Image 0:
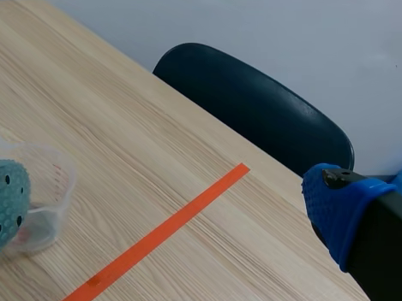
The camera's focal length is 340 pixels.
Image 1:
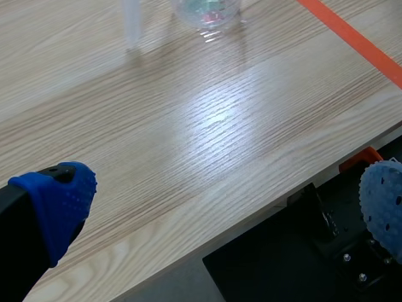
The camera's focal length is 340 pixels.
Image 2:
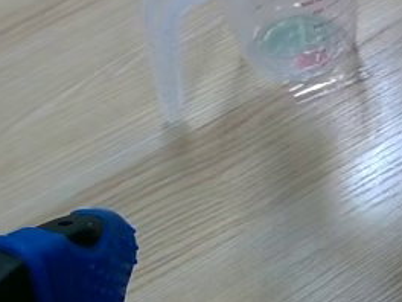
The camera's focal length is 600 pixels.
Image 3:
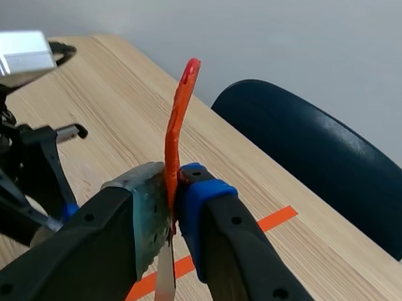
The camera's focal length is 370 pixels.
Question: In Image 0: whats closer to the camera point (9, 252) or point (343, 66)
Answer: Going with point (9, 252).

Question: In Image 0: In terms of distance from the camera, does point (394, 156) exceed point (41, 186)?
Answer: Yes.

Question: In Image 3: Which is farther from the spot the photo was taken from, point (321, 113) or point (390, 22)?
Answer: point (390, 22)

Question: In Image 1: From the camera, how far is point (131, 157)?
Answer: That's 29.3 centimetres.

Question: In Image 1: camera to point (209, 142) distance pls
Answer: The depth is 29.5 centimetres.

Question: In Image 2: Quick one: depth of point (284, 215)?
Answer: Maybe 31.9 centimetres.

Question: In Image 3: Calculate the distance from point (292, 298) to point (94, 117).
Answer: It's about 61.4 centimetres.

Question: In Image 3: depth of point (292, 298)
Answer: Somewhere near 6.2 centimetres.

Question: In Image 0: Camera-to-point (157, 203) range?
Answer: It's about 45.1 centimetres away.

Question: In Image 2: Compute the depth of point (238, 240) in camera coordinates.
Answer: Approximately 31.8 centimetres.

